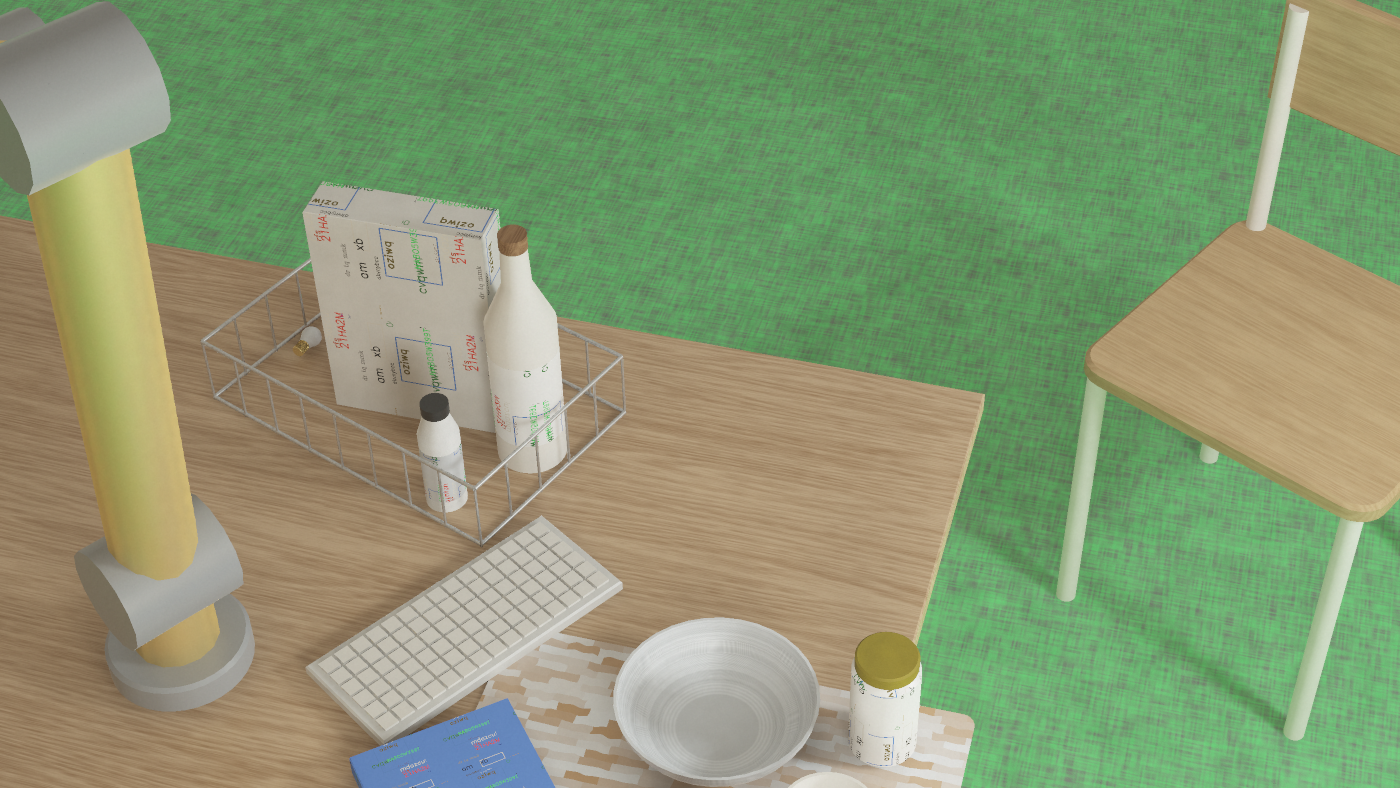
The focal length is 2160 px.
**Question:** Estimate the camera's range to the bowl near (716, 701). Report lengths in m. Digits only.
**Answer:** 2.10

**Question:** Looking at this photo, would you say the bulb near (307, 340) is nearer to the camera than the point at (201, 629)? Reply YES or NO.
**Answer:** NO

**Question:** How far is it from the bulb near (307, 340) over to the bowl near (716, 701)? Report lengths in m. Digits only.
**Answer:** 0.70

